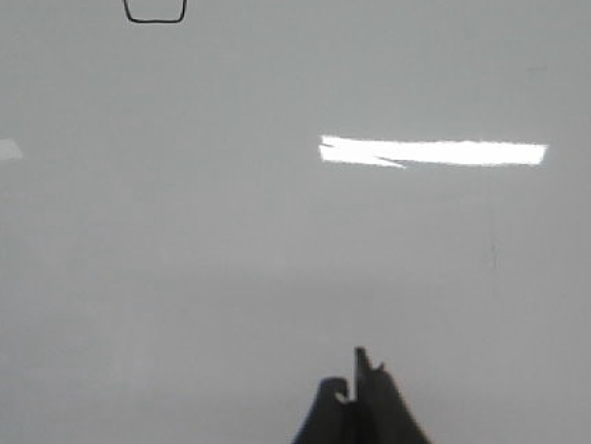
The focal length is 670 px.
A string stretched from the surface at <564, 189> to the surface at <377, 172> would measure 3.8 inches.
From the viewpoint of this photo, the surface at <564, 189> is 13.3 inches away.
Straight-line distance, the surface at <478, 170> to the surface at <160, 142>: 6.6 inches.
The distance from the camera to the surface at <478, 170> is 13.5 inches.
